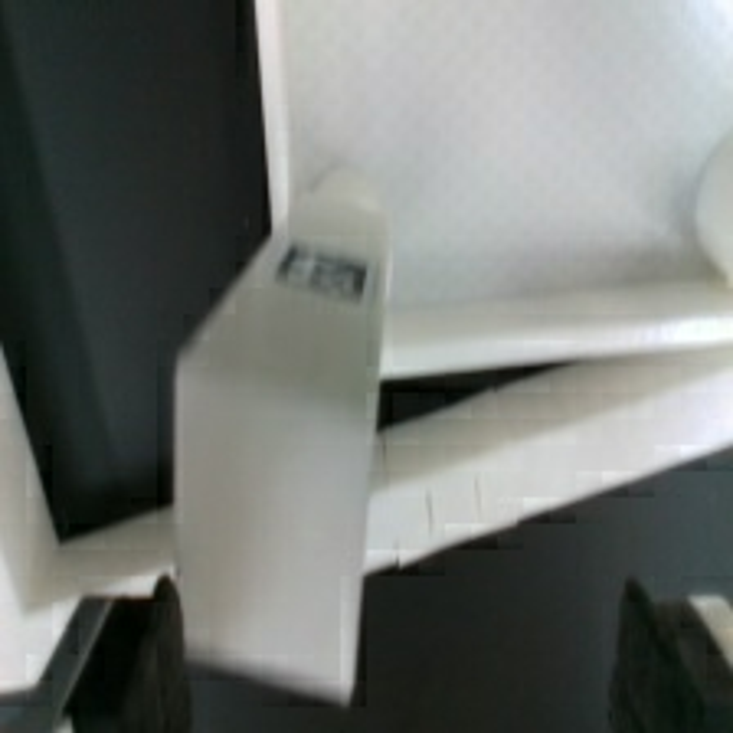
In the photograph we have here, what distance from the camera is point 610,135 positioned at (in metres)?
0.21

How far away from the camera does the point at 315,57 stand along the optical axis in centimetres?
19.6

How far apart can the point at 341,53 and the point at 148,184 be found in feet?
0.27

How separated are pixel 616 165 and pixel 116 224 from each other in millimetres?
203

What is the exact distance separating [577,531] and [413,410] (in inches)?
3.53

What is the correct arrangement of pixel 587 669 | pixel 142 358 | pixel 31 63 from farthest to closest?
pixel 587 669
pixel 142 358
pixel 31 63

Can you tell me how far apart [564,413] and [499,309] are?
0.117ft

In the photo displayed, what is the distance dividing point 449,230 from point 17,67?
169 mm

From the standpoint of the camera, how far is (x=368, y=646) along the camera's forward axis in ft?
0.85

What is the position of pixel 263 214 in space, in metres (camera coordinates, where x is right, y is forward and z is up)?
(-0.044, 0.211, 0.034)

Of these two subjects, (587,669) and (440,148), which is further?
(587,669)

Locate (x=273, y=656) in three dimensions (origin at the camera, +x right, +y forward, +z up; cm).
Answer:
(-2.2, 11.4, -3.6)

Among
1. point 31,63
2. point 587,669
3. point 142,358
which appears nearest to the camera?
point 31,63

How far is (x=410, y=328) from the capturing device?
21.1 centimetres

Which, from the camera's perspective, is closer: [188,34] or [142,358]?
[188,34]

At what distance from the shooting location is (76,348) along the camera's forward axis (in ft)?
0.72

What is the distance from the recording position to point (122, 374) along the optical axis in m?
0.22

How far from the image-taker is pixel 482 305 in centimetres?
22.0

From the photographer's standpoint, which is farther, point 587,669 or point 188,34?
point 587,669

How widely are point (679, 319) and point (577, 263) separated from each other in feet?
0.13

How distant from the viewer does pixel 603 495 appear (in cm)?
24.8

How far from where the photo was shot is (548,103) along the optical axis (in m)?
0.20

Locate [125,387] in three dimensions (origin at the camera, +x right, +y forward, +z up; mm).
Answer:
(-106, 224, -7)
